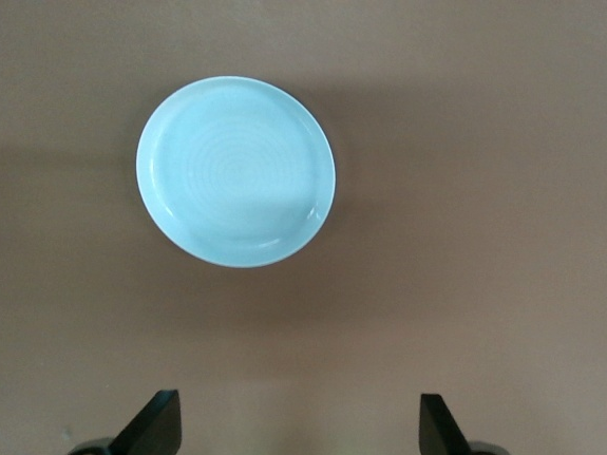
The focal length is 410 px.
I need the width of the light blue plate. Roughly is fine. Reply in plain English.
About 186 mm, judging by the image.

